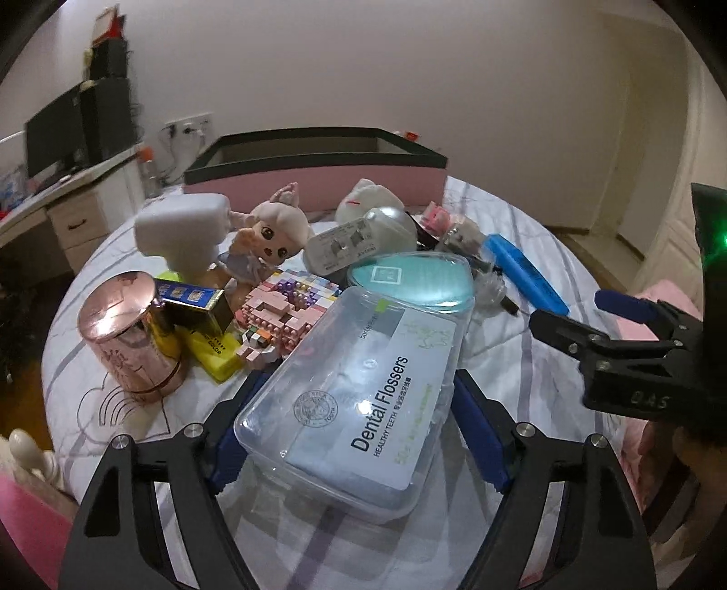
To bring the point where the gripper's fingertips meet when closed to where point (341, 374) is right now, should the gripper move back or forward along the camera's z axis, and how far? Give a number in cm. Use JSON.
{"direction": "back", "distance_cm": 4.1}

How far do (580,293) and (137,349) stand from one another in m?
0.317

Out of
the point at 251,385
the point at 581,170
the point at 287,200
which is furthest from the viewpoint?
the point at 581,170

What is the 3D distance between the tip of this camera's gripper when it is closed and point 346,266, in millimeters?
59

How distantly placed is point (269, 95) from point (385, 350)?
4.665 feet

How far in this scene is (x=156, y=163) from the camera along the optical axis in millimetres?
1034

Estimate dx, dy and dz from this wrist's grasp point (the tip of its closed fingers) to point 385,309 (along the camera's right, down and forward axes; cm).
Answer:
(1.2, -3.1, -1.3)

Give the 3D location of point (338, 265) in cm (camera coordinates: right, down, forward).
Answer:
(-1.0, -1.9, 15.4)

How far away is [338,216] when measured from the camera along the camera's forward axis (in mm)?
200

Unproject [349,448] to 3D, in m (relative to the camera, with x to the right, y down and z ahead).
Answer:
(-0.002, 0.041, 0.069)

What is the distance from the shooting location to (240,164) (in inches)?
9.17

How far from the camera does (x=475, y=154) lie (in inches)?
59.48

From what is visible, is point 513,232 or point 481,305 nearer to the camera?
point 481,305

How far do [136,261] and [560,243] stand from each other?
452 mm

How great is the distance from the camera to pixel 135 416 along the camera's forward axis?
0.317 ft

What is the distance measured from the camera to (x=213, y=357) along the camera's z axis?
12.2 cm

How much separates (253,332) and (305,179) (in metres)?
0.193

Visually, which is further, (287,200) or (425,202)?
(425,202)

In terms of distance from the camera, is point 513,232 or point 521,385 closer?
point 521,385

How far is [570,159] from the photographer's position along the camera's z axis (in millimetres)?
1646

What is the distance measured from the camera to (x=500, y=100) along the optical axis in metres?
1.263

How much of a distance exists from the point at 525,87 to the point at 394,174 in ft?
6.280

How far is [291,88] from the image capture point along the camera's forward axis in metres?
1.032

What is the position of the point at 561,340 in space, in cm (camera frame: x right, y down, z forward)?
(9.4, 1.9, 10.3)

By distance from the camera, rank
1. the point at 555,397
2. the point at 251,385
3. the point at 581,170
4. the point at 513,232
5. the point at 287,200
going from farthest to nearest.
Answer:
1. the point at 581,170
2. the point at 513,232
3. the point at 287,200
4. the point at 555,397
5. the point at 251,385

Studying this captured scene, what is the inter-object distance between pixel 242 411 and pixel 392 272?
0.104 m

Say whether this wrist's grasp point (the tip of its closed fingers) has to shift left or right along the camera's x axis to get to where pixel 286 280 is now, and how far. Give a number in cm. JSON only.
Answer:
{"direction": "left", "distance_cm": 3.7}
